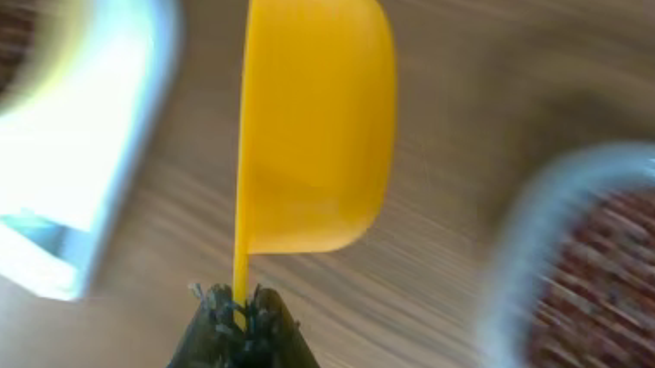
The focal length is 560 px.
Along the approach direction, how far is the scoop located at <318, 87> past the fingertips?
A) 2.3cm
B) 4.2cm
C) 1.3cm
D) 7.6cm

A) 2.3cm

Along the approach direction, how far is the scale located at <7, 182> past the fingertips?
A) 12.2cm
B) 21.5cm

B) 21.5cm

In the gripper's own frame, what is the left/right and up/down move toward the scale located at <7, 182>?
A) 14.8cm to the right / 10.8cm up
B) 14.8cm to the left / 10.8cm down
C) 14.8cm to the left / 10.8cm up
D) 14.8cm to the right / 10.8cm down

B) 14.8cm to the left / 10.8cm down

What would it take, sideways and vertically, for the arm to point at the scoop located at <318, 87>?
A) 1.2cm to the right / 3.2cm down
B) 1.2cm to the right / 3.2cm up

B) 1.2cm to the right / 3.2cm up

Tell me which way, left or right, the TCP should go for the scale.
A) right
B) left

B) left

